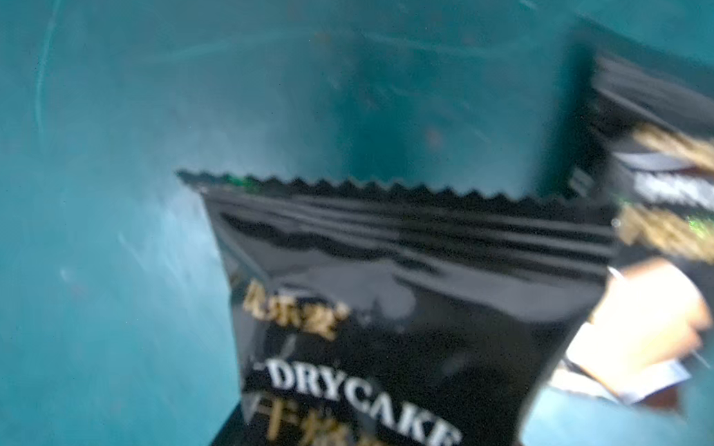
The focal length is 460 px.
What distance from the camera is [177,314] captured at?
0.421 ft

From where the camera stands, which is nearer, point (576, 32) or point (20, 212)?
point (576, 32)

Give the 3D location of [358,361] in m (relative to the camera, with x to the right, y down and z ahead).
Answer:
(0.000, 0.016, 0.063)

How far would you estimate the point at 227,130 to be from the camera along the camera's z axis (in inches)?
4.17

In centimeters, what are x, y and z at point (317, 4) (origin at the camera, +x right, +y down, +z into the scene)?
(-0.8, -4.3, 9.3)

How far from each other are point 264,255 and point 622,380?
0.308 ft

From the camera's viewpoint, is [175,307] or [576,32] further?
[175,307]

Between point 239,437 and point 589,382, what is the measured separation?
0.266 ft

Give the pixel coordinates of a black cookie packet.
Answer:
(401, 330)

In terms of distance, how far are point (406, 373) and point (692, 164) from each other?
7.2cm

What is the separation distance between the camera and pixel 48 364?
137 mm

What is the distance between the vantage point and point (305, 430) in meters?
0.069

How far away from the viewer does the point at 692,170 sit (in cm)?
9.0

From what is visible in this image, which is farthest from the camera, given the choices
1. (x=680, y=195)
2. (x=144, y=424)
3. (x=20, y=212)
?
(x=144, y=424)

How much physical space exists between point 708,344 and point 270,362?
100 mm

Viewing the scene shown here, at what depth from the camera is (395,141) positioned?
104mm

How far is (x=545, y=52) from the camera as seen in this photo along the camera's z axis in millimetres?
95

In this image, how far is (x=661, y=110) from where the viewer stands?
90 millimetres
